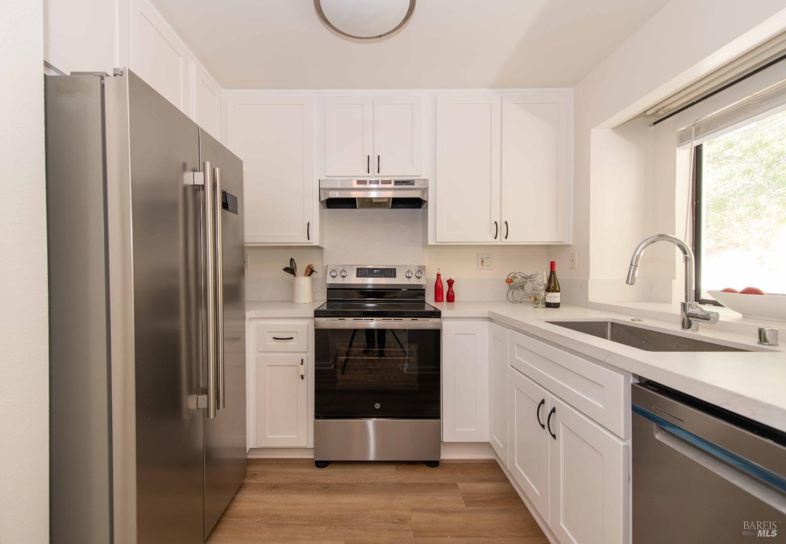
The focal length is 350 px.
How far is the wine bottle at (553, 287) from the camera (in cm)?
220.1
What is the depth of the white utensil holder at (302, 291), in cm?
237.9
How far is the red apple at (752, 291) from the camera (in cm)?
136.1
